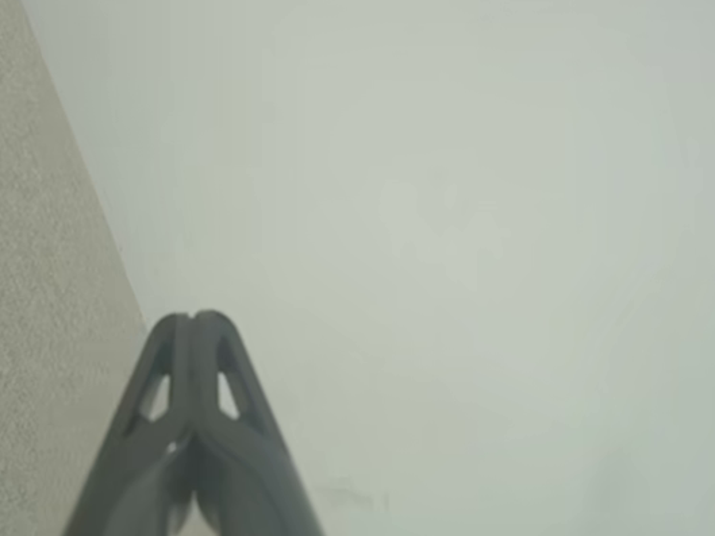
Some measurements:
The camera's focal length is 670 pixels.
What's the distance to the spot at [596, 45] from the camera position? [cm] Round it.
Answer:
62 centimetres.
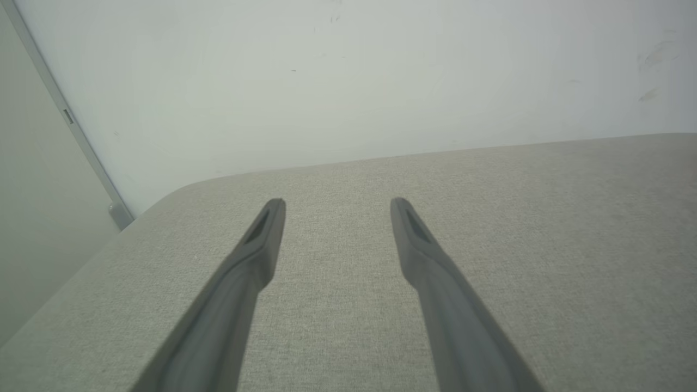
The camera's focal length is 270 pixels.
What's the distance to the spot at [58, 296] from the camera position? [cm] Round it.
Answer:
29 centimetres.
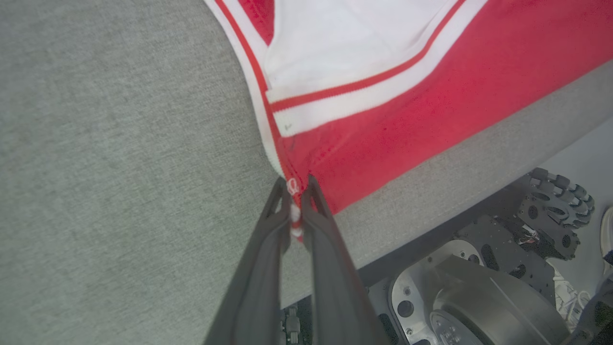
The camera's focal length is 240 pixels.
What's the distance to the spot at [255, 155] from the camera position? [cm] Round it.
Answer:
13 centimetres.
